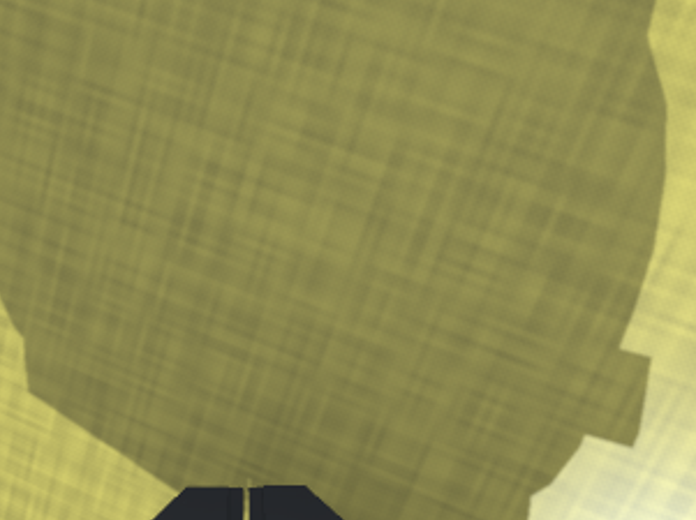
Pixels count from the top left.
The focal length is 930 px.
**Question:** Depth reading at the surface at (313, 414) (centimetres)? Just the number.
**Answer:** 13.2

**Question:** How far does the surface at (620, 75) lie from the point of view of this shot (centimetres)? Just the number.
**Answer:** 11.5

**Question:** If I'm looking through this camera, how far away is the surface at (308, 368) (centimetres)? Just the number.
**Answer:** 13.0

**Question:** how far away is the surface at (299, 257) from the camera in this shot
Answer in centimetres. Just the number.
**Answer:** 12.7

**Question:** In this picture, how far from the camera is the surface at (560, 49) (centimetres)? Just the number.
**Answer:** 11.6

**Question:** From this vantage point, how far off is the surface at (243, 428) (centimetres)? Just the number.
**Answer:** 13.4

